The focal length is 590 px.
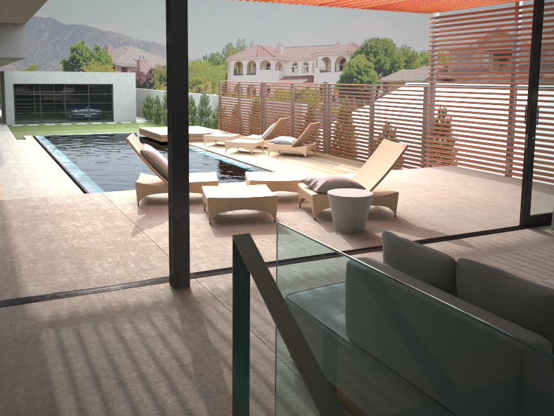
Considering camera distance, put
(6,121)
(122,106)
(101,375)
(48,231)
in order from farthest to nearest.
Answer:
(122,106)
(6,121)
(48,231)
(101,375)

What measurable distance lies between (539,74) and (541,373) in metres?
5.47

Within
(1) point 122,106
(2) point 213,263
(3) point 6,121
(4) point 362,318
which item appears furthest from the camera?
(1) point 122,106

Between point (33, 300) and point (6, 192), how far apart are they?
6.03m

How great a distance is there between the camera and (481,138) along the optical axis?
33.0 ft

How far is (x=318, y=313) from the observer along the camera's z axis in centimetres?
213

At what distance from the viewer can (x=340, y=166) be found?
12.6 m

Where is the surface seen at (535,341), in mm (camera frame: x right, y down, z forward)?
(803, 412, 1883)

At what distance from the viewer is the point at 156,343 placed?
139 inches

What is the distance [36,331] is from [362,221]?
3398 mm

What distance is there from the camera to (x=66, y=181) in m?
10.5

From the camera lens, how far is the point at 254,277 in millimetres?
2032

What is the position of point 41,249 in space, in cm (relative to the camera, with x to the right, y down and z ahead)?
(-214, 38, 537)

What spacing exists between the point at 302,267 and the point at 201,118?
2277 cm

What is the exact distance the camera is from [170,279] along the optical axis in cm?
447

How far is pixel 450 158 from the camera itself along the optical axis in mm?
10746

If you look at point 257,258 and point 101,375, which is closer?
point 257,258

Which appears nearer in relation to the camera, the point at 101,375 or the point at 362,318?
the point at 362,318

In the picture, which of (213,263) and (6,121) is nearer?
(213,263)

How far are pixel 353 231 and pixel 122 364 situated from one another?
3.28m

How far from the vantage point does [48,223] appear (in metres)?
6.31

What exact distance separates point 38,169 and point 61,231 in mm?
6395

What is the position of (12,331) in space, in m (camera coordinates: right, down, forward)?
(-1.61, 0.75, 3.65)
